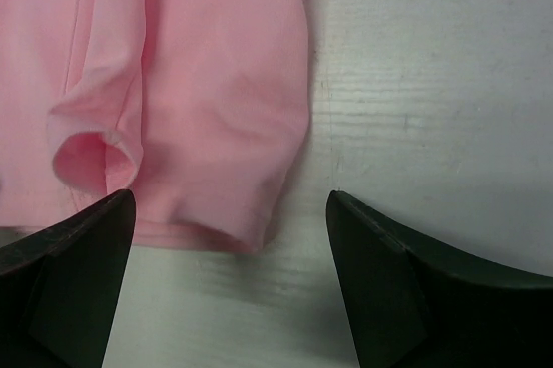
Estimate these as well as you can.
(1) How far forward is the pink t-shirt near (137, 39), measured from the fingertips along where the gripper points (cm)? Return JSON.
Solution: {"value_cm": 7}
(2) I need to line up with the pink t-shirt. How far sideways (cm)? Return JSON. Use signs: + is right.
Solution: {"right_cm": -4}
